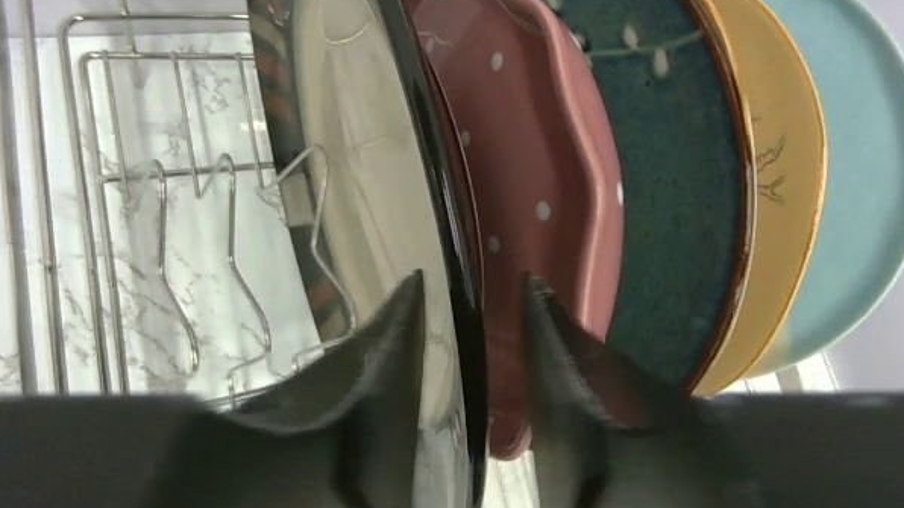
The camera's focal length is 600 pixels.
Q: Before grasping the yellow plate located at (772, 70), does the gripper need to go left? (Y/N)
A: N
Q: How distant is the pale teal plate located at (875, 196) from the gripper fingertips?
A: 19.1 cm
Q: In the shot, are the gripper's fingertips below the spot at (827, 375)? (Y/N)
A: N
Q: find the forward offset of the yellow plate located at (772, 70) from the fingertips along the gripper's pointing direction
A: 8.6 cm
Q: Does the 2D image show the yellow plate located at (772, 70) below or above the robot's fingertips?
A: above
